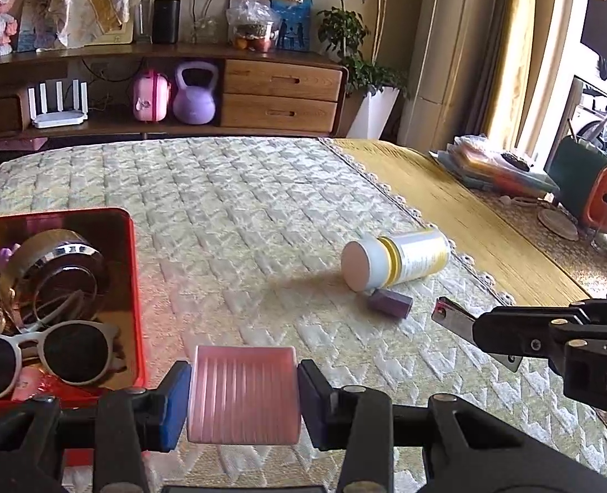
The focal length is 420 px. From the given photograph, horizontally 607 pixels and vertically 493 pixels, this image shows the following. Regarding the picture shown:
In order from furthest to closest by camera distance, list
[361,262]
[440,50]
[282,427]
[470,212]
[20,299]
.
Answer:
[440,50], [470,212], [361,262], [20,299], [282,427]

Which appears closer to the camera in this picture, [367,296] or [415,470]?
[415,470]

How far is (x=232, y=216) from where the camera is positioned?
0.44 meters

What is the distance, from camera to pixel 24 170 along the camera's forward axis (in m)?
0.43

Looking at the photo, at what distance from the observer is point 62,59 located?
1.34 meters

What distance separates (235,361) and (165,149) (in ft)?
1.56

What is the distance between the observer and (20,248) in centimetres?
21.1

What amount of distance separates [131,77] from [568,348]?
6.566ft

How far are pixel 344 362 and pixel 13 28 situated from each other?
1.97m

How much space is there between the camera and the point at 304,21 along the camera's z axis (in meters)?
1.78

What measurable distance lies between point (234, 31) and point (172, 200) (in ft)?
4.82

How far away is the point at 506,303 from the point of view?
0.40m

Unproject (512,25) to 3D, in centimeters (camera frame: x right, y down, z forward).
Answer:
(93.1, -94.9, 144.2)

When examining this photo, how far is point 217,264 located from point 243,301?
53 millimetres

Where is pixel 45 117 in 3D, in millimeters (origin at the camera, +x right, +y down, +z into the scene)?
(-1083, -580, 1473)

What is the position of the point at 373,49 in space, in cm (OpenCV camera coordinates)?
(35.1, -92.3, 178.9)

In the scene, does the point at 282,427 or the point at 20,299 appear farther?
the point at 20,299

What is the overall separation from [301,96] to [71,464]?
1688mm

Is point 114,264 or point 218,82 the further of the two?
point 218,82

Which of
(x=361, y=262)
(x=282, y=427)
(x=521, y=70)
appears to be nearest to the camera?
(x=282, y=427)

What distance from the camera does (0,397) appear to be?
190mm

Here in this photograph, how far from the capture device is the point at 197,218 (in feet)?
1.40

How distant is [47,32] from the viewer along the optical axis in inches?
54.93
